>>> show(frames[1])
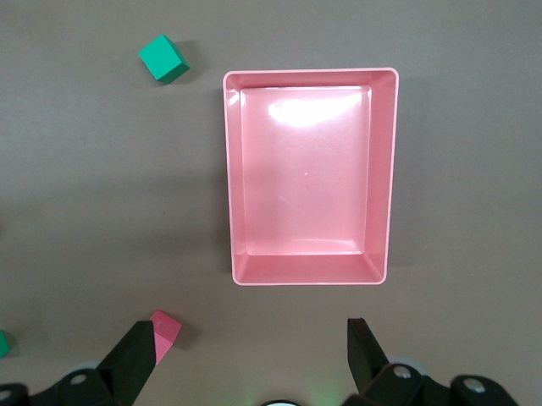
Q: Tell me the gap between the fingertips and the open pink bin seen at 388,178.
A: 14.9 inches
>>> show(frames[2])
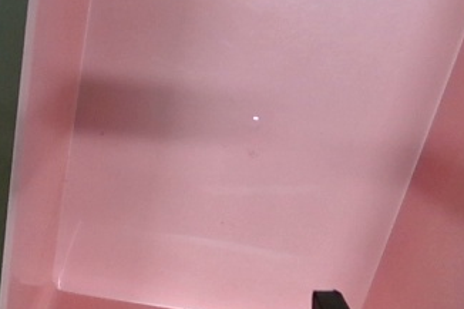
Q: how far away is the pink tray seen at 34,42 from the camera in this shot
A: 9.0 inches
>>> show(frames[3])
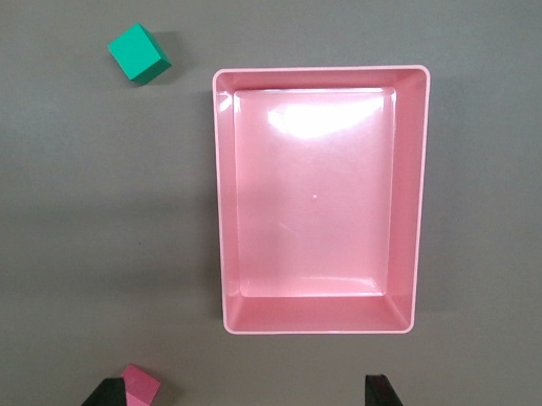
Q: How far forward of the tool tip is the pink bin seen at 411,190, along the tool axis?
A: 13.4 inches
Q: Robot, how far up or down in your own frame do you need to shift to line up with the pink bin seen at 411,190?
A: up: 2.9 inches
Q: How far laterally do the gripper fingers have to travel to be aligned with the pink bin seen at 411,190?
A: right: 7.2 inches
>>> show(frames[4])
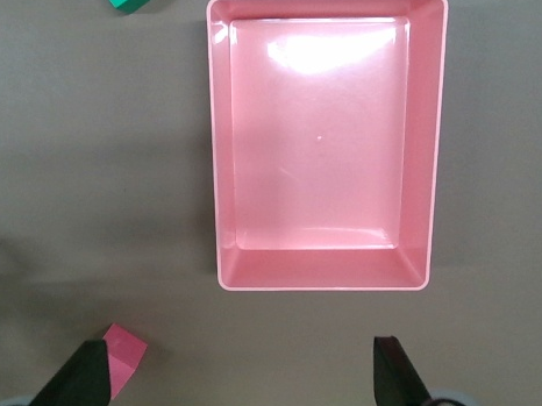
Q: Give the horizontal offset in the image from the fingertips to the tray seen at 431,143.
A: right: 7.3 inches
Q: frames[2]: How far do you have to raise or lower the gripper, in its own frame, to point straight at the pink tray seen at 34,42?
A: up: 3.0 inches
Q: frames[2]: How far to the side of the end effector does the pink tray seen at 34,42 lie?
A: left: 2.0 inches
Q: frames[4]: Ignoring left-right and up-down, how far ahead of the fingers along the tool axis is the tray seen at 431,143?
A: 12.7 inches
